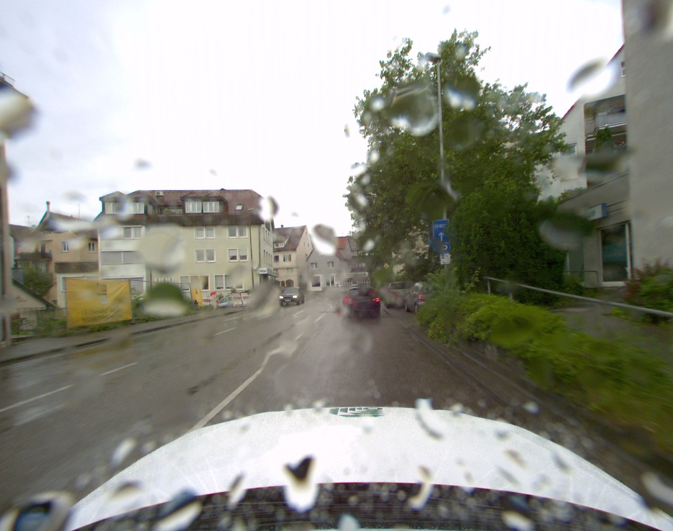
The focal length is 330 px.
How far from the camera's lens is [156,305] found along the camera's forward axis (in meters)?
19.5

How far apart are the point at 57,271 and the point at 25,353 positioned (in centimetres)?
3745

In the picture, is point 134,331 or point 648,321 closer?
point 648,321

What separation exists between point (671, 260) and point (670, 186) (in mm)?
1530

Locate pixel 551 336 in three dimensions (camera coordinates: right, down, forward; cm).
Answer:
(274, 89, 402)

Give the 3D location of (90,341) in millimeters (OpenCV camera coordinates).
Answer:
(-7887, 2413, 10820)

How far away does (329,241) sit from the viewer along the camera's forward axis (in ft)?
243

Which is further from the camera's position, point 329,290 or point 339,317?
point 329,290

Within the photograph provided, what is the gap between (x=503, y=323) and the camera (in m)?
5.01

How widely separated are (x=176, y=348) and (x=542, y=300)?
33.8 ft

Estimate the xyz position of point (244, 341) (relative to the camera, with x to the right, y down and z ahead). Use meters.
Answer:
(-2.62, 2.16, 9.41)

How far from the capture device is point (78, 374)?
12331 mm

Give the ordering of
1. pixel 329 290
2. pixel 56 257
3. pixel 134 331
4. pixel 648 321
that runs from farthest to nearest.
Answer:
pixel 329 290 > pixel 56 257 > pixel 134 331 > pixel 648 321

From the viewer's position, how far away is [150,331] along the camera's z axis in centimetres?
1325

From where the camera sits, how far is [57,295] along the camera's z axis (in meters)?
38.2

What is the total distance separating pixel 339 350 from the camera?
760 centimetres

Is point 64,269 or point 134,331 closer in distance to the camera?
point 134,331

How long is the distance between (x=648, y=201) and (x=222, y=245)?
125 feet

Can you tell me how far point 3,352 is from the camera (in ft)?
30.6

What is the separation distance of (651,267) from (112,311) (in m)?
17.5

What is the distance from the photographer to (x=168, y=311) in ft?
65.9

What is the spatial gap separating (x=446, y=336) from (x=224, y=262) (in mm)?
35235

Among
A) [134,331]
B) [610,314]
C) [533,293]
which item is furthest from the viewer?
[134,331]
